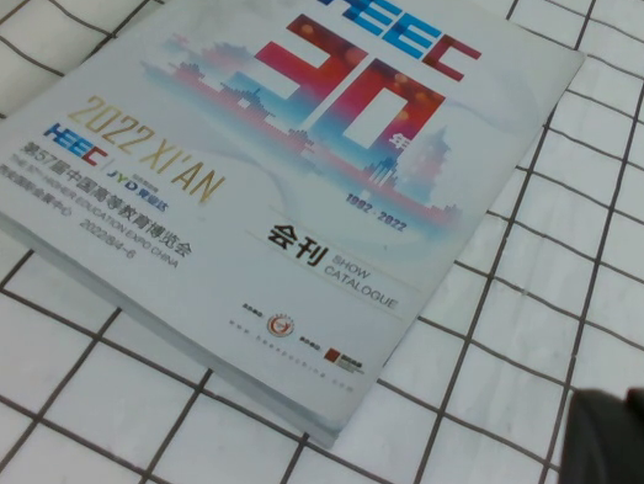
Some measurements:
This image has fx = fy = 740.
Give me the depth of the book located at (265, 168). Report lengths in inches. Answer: About 14.9 in.
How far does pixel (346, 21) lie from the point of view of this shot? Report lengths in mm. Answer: Around 458 mm.
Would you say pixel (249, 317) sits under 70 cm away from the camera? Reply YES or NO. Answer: YES
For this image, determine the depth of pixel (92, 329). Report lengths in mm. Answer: The depth is 324 mm.
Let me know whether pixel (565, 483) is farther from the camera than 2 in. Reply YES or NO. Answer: YES
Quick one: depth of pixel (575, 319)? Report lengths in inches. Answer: It's 14.7 in away.
